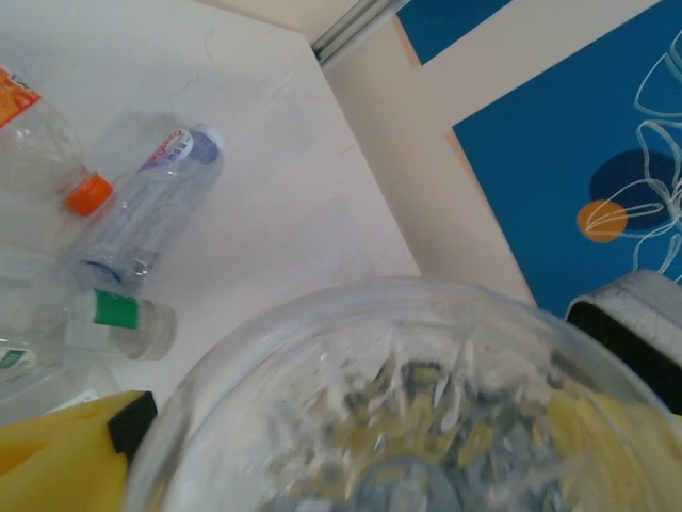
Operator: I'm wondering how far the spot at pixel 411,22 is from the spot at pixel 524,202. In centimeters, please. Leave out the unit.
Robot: 33.8
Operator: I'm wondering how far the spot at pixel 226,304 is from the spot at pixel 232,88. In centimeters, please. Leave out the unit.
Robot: 27.2
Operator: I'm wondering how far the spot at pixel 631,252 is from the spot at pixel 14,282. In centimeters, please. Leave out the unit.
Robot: 68.7
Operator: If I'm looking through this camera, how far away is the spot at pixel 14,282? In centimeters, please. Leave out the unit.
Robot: 22.9
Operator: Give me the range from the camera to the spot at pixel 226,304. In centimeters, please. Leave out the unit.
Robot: 37.7
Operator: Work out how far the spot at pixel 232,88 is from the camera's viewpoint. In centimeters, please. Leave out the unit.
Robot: 49.6
